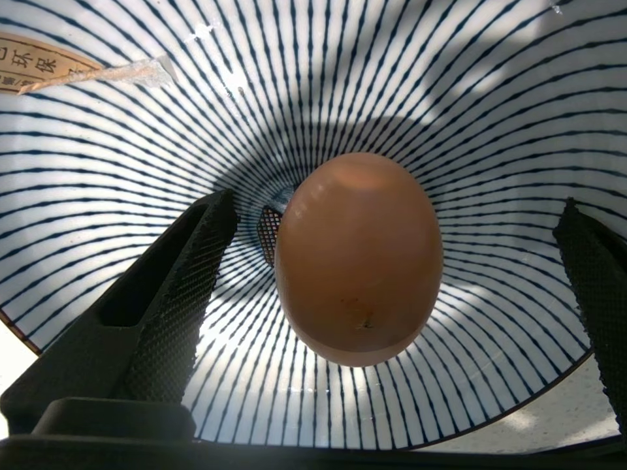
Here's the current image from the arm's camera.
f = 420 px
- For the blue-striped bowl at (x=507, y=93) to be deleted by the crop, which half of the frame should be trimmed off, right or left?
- right
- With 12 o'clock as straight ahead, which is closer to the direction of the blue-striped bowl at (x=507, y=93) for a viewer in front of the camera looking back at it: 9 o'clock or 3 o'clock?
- 9 o'clock
